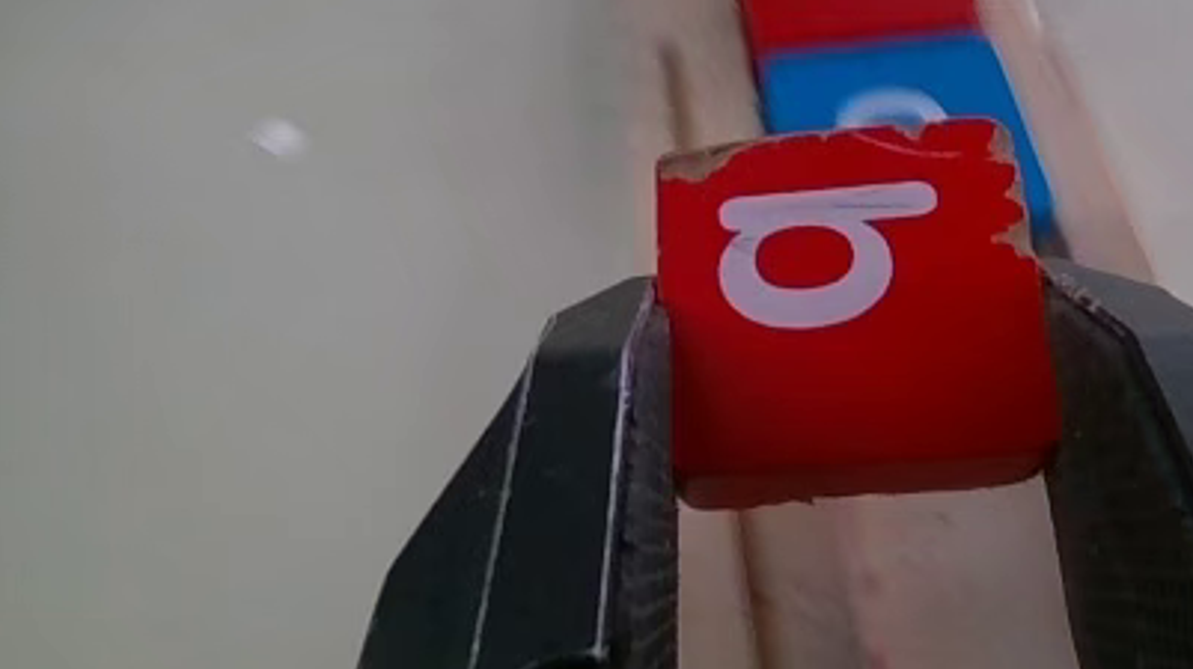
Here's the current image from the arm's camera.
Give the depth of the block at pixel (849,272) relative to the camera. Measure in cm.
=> 9.4 centimeters
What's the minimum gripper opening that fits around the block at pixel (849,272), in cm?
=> 2.9 centimeters
